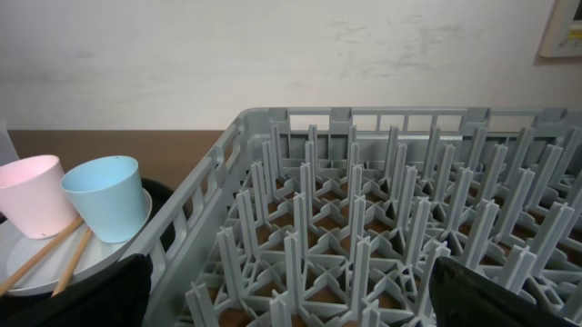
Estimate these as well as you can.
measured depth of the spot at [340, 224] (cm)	34.3
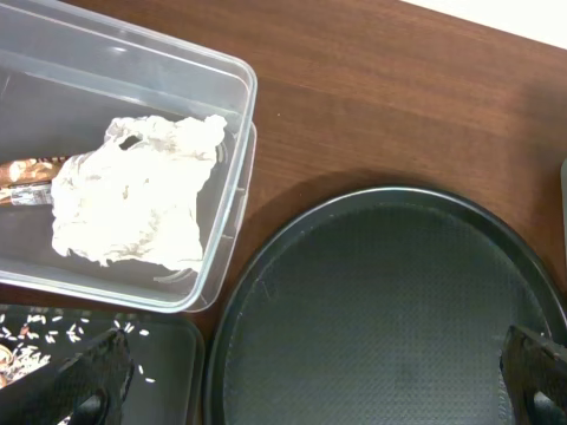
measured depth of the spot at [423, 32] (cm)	44.5
